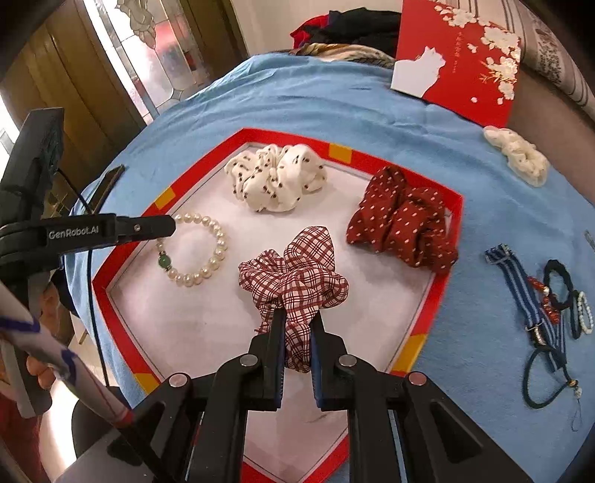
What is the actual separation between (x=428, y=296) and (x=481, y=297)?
0.06 meters

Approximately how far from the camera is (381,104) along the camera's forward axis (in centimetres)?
29.2

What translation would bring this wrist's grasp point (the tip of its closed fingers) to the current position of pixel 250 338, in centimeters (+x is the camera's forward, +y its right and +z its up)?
(2.0, -3.1, -2.1)

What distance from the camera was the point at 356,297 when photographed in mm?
153

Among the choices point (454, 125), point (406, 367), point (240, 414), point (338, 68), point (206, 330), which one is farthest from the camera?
point (338, 68)

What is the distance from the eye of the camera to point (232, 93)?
410mm

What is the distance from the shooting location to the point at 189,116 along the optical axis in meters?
0.38

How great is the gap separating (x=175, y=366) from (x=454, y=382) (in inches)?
8.19

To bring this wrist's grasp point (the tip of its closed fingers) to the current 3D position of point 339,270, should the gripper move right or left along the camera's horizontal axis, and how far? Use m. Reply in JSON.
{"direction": "right", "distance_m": 0.032}

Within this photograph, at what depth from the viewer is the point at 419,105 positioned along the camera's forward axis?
286mm

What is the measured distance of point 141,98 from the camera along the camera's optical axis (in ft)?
1.87

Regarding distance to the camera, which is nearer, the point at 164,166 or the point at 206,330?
the point at 206,330

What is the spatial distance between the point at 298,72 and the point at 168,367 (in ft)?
1.89

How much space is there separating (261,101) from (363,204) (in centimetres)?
33.3

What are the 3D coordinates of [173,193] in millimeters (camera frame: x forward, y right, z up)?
(220, -133, 70)

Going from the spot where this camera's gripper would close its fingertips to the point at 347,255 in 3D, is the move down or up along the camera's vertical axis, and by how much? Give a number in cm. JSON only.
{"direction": "up", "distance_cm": 3.7}

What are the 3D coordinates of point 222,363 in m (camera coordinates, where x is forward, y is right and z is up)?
(0.144, -0.050, -0.076)

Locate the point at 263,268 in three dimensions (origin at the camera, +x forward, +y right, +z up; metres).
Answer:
(0.139, -0.019, -0.007)

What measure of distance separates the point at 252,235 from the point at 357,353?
0.414ft

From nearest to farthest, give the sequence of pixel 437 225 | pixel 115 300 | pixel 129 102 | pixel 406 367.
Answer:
1. pixel 406 367
2. pixel 437 225
3. pixel 115 300
4. pixel 129 102

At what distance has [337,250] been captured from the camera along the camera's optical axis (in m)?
0.17

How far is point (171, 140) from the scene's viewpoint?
339mm

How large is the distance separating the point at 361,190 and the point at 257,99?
0.32m

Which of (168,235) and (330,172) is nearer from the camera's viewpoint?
(168,235)

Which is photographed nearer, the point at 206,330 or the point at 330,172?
the point at 206,330

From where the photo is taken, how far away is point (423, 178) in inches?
6.47

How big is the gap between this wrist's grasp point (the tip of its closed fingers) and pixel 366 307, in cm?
5.2
